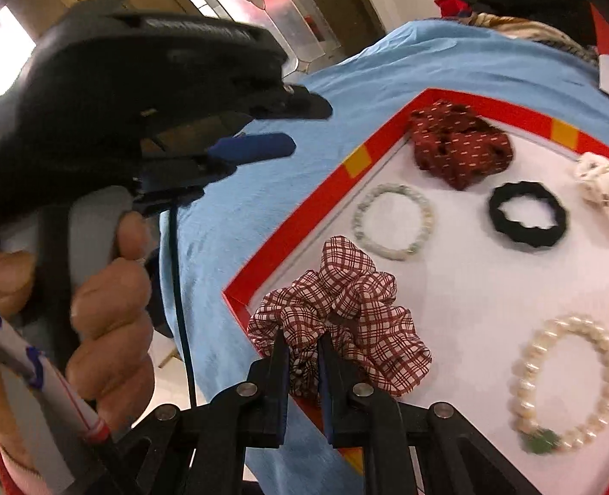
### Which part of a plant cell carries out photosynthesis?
The chloroplast carries out photosynthesis.

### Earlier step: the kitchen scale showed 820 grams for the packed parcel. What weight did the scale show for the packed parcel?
The scale showed 820 grams.

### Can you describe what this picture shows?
A hand holds a dark gripper device whose jaws are at a plaid scrunchie in a tray of hair ties and bracelets, set on blue cloth.

### camera to the spot at column 370, row 225 distance pls
A rough figure will do. Tell me briefly.
Somewhere near 168 mm.

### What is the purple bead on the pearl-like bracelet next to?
The odd bead on that bracelet is green, not purple, and it sits among the cream pearl-like beads.

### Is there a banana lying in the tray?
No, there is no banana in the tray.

### Would you say the dark red scrunchie at column 458, row 143 is behind the plaid scrunchie at column 347, row 312, depth-wise, from the camera's view?
yes

### Can you tell how far the red-rimmed white tray at column 304, row 214 is from the camera? A rough figure will do. Tell me briefly.
176 mm, roughly.

